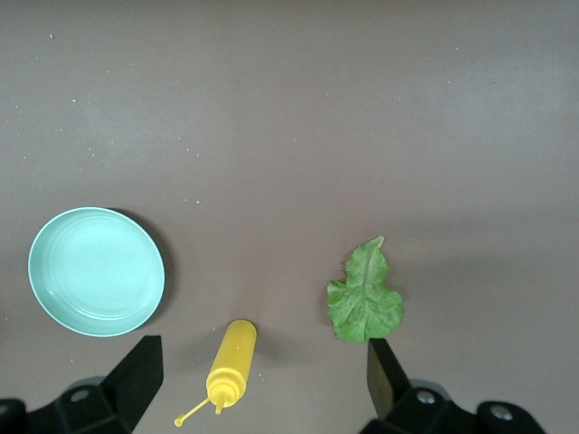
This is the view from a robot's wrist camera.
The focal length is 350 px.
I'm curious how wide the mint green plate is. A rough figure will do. approximately 20 centimetres
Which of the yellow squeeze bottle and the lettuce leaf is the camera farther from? the lettuce leaf
